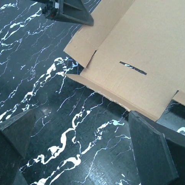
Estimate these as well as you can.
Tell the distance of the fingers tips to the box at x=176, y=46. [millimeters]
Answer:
266 millimeters
